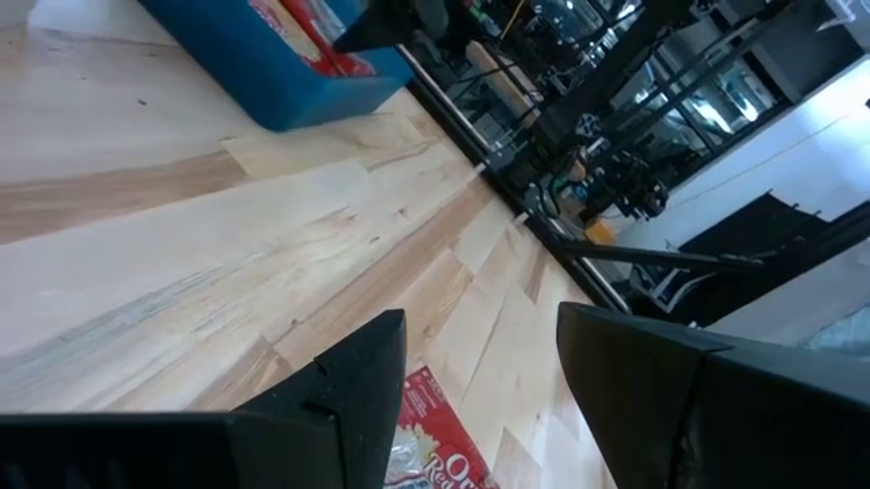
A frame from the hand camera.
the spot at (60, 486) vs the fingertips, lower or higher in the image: Lower.
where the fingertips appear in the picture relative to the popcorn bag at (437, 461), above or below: Above.
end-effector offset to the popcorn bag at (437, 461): 1.1 cm left, then 14.0 cm down, then 9.3 cm forward.
